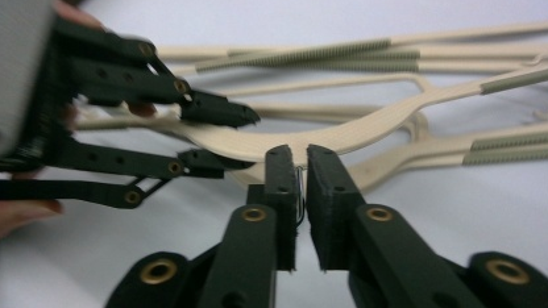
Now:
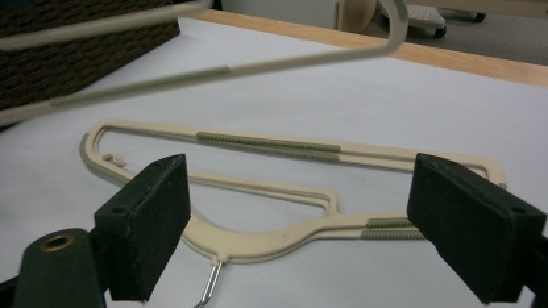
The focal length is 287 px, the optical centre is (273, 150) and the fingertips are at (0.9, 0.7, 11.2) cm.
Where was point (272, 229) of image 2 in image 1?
[350, 164]
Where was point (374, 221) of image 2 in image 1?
[482, 143]
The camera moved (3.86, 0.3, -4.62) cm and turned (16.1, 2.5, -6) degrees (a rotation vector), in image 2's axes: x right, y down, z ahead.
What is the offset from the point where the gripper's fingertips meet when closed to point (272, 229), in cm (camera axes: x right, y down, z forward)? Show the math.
Same point in image 1: (350, 164)
Lens distortion: small
With the camera's turn undone = (350, 164) rotated by (-16.1, -2.5, 6) degrees = (334, 255)
Shift in x = 334 - 272 = 62 px
Pixels from centre = 334 - 273 = 61 px
Depth = (focal length · move right - pixels from centre · move ahead) / shift = (287 · 3.86 - 61 · (-4.62)) / 62 = (1107.82 - (-281.82)) / 62 = 1389.64 / 62 = 22.4 cm
Right of the camera = (x - centre x) · depth / focal length = (272 - 273) · 22.4 / 287 = -0.1 cm
Down from the camera = (y - centre y) · depth / focal length = (229 - 150) · 22.4 / 287 = 6.2 cm
Offset = (right, down, depth) - fingertips = (-0.1, 6.2, 22.4) - (0.9, 0.7, 11.2) = (-1.0, 5.5, 11.2) cm
Between the fingers? no
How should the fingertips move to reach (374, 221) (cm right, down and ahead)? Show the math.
Same point in image 1: (482, 143)
Lens distortion: small
With the camera's turn undone = (482, 143) rotated by (-16.1, -2.5, 6) degrees = (467, 246)
Shift in x = 467 - 374 = 93 px
Pixels from centre = 467 - 273 = 194 px
Depth = (focal length · move right - pixels from centre · move ahead) / shift = (287 · 3.86 - 194 · (-4.62)) / 93 = (1107.82 - (-896.28)) / 93 = 2004.1 / 93 = 21.5 cm
Right of the camera = (x - centre x) · depth / focal length = (374 - 273) · 21.5 / 287 = 7.6 cm
Down from the camera = (y - centre y) · depth / focal length = (221 - 150) · 21.5 / 287 = 5.3 cm
Offset = (right, down, depth) - fingertips = (7.6, 5.3, 21.5) - (0.9, 0.7, 11.2) = (6.7, 4.6, 10.3) cm
Between the fingers? no
